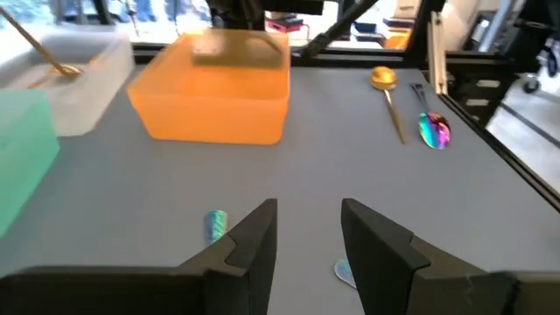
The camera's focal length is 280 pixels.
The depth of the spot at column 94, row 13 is 1993 mm.
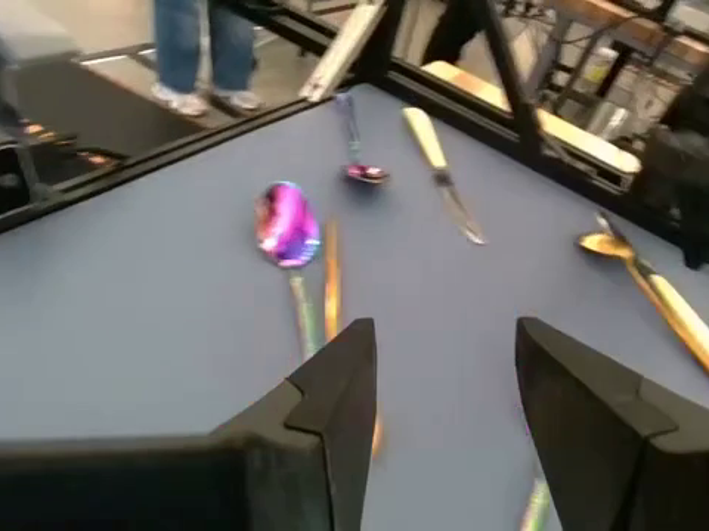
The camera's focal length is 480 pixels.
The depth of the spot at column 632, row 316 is 383 mm.
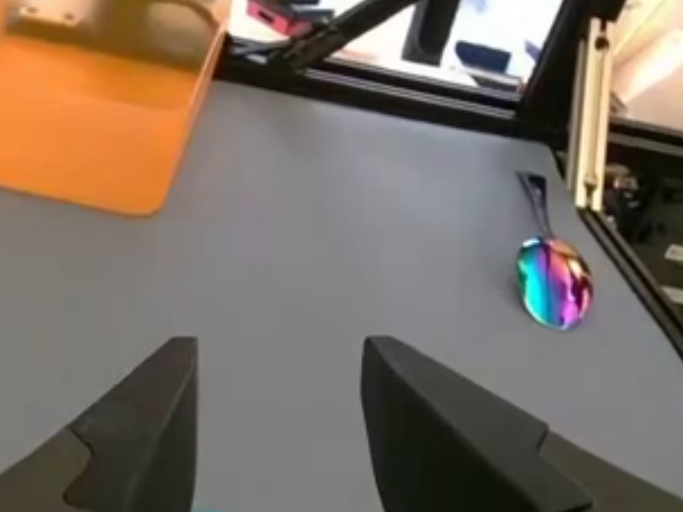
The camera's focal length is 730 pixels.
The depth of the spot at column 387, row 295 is 389 mm.
